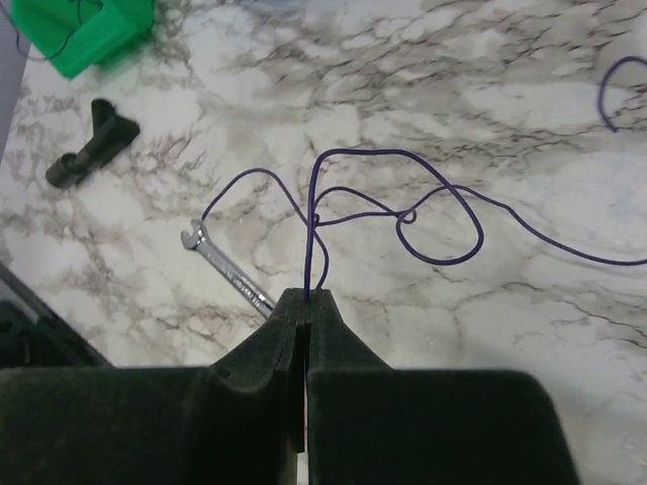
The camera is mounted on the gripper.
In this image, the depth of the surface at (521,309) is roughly 19.9 cm.
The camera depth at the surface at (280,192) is 28.8 cm.
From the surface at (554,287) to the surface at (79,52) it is 46.2 cm.
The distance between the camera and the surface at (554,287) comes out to 19.2 cm.
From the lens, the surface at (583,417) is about 18.1 cm away.
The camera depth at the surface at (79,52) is 39.2 cm.
